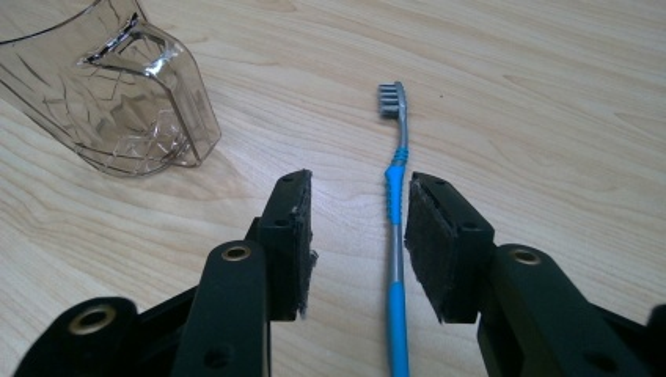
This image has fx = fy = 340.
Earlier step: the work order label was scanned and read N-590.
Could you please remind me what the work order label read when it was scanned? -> N-590
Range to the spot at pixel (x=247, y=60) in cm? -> around 25.6 cm
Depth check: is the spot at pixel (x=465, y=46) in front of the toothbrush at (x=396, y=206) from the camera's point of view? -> no
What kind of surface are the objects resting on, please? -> A light wood-grain surface
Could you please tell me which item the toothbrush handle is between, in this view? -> The two black gripper fingers
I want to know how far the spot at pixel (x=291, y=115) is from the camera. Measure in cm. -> around 23.0 cm
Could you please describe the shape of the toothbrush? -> Long and thin
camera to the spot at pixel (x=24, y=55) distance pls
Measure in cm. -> around 12.2 cm
